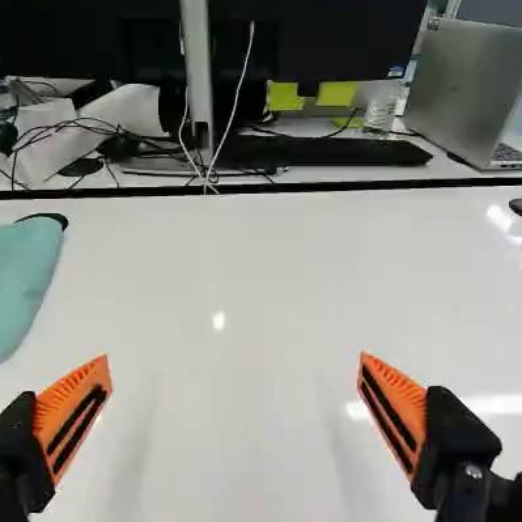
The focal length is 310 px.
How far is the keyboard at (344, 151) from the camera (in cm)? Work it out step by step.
True size ≈ 42.4 cm
Opposite edges: (221, 151), (427, 151)
Size in pixels = 427 - 221 = 206 px
Distance = focal length × true size / size in pixels = 310 × 42.4 / 206 = 63.8 cm
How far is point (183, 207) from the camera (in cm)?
51.8
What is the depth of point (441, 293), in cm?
37.7
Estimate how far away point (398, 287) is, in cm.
38.5
